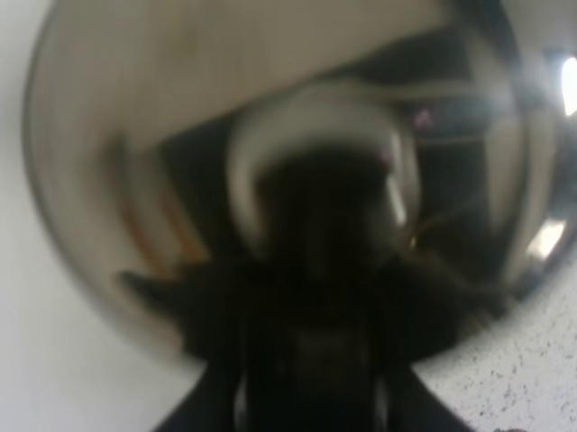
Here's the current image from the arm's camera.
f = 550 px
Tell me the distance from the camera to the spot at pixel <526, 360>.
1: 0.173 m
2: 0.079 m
1
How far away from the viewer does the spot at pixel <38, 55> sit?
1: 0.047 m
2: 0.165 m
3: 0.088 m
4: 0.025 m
2
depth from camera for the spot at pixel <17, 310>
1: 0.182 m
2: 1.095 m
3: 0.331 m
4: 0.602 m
1
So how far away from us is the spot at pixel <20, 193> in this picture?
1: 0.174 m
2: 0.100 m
1
